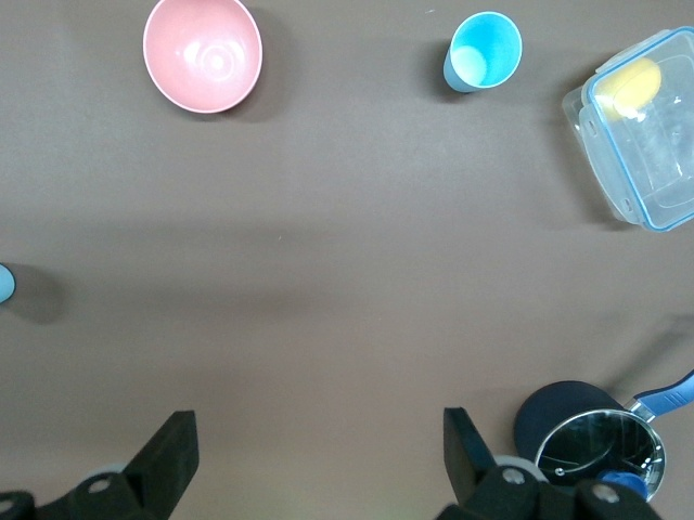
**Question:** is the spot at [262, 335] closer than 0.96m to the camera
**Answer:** Yes

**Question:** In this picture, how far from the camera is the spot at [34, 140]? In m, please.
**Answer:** 0.539

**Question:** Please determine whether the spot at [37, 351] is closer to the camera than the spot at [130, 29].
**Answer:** No

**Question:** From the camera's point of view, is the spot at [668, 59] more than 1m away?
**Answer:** No

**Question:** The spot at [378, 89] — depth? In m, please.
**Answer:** 0.524

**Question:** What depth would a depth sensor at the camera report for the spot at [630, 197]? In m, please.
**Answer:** 0.483

